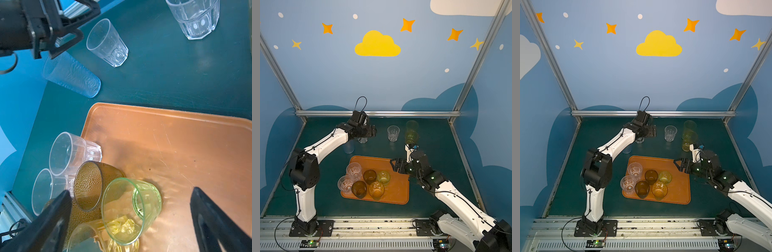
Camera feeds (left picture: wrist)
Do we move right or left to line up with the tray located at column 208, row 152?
right
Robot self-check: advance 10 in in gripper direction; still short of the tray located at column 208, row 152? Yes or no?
no
